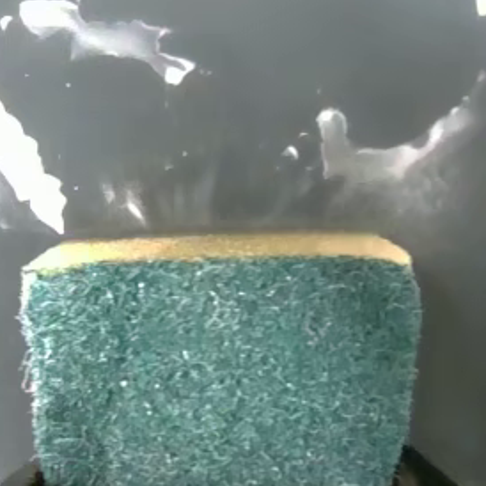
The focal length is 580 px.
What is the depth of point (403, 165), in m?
0.101
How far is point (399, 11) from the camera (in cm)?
9.7
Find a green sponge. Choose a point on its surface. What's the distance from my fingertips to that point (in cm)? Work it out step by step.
Where the fingertips would meet: pixel (225, 477), depth ≈ 9.5 cm
Green sponge: pixel (224, 344), depth ≈ 7.8 cm
Ahead = object depth − fingertip depth = 7.8 − 9.5 = -1.7 cm
Right of the fingertips ≈ 0.0 cm
Down from the fingertips ≈ -2.4 cm
Total distance = √(ahead² + right² + down²) = √((-1.7)² + 0.0² + (-2.4)²) = 2.9 cm
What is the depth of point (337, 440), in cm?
8.1
